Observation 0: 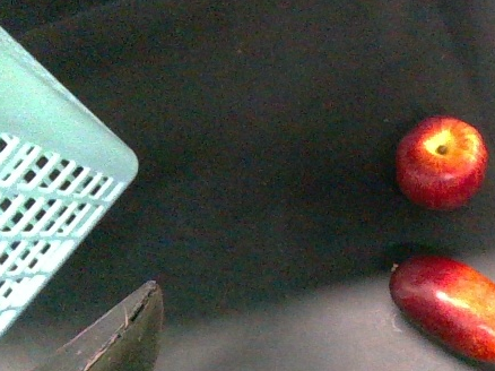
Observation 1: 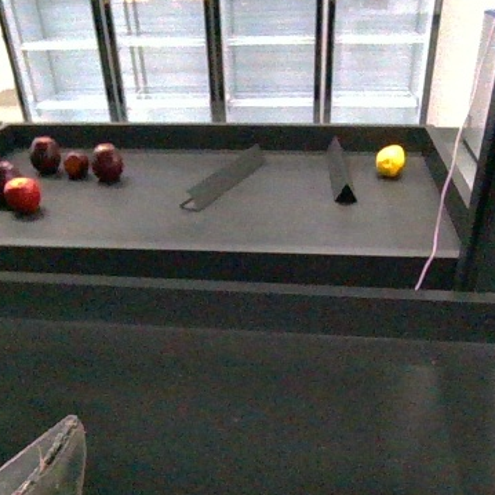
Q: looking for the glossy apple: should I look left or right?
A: left
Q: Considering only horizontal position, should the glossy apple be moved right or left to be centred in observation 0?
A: left
